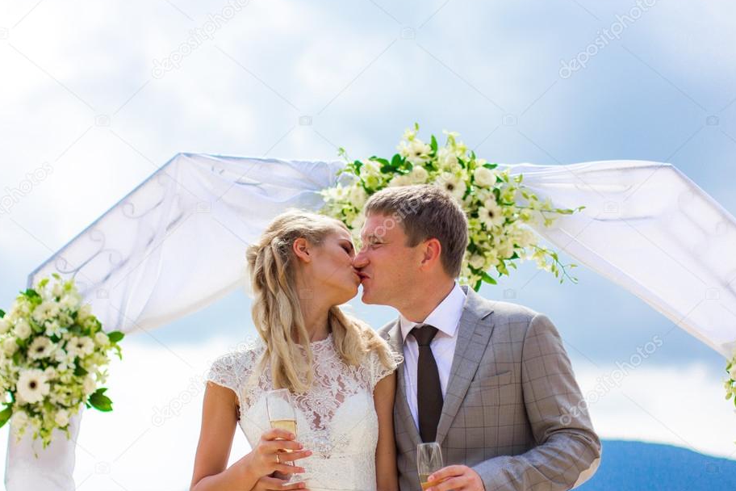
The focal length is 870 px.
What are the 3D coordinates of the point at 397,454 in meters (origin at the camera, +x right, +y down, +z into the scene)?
(0.11, 0.80, 3.31)

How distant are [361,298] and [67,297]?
1850 mm

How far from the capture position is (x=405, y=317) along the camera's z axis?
11.4 feet

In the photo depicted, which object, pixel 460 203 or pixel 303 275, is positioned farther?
pixel 460 203

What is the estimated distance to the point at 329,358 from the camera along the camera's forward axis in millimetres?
3385

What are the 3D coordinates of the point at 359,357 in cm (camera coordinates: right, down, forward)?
(-3, 43, 335)

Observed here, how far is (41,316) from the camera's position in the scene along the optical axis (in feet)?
14.3

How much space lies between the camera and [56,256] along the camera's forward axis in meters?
4.67

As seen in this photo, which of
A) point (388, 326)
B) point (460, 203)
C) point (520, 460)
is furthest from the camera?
point (460, 203)

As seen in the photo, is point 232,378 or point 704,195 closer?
point 232,378

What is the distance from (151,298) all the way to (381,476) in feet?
6.56

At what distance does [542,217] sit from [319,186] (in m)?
1.29

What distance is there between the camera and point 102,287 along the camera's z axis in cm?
470

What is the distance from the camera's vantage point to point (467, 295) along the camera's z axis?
349cm

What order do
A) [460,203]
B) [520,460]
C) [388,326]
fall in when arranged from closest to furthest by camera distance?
[520,460]
[388,326]
[460,203]

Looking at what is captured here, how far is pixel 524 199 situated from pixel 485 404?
6.64 ft

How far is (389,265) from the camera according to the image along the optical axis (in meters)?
3.38

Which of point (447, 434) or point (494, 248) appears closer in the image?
point (447, 434)

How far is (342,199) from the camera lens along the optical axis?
471cm

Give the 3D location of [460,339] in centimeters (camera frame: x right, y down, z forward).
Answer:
(35, 36, 330)

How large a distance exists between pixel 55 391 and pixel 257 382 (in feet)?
5.12

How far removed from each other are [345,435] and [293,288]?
1.98 feet

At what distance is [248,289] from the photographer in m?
3.60
